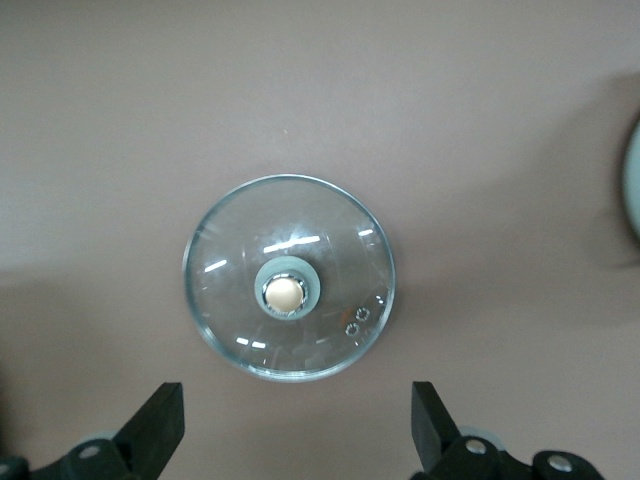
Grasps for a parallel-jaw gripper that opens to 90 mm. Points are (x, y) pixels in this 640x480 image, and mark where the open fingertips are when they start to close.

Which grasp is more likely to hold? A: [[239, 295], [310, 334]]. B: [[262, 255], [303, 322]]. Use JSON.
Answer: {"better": "B", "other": "slips"}

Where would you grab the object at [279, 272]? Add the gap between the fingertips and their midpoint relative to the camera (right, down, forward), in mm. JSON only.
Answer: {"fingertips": [[251, 268], [325, 301]], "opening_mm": 90, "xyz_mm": [-38, 45, 428]}

